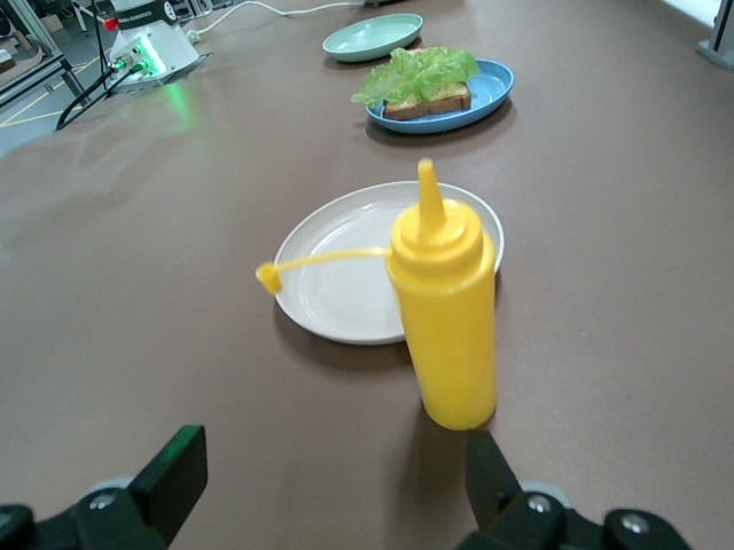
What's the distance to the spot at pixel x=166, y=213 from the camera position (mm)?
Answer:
approximately 561 millimetres
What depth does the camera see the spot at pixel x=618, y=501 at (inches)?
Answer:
approximately 9.0 inches
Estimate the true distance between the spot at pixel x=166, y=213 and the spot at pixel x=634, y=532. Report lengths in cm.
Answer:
approximately 57.9 centimetres
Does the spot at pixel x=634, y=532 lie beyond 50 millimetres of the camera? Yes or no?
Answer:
yes
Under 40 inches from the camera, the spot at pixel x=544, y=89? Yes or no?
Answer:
yes
